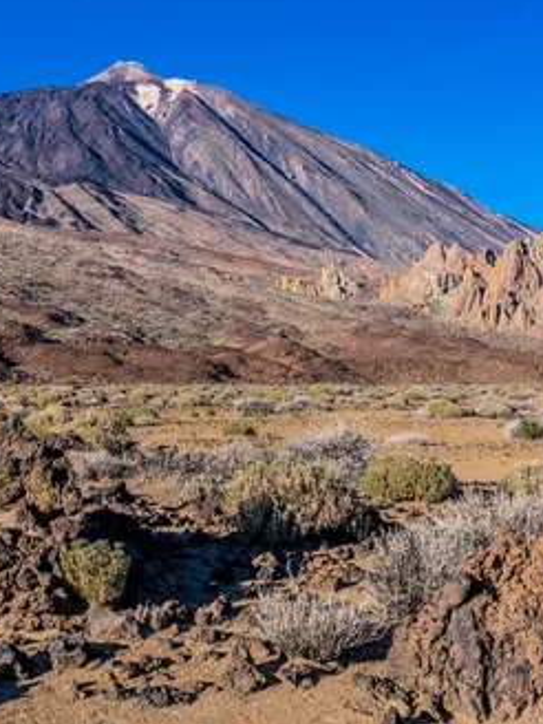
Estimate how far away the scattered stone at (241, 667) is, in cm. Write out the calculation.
Opposite edges: (243, 639), (243, 695)
Real span ≈ 32.2 cm
Apparent span = 695 - 639 = 56 px
Focal length ≈ 890 px
Depth = focal length * real span / apparent span = 890 * 32.2 / 56 = 511.8 cm
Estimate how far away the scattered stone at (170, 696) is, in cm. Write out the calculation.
Opposite edges: (135, 695), (198, 695)
Real span ≈ 34.0 cm
Apparent span = 198 - 135 = 63 px
Depth = focal length * real span / apparent span = 890 * 34.0 / 63 = 480.3 cm
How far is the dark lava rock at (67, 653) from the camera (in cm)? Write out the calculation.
Opposite edges: (46, 651), (90, 651)
Real span ≈ 26.0 cm
Apparent span = 90 - 46 = 44 px
Depth = focal length * real span / apparent span = 890 * 26.0 / 44 = 525.9 cm
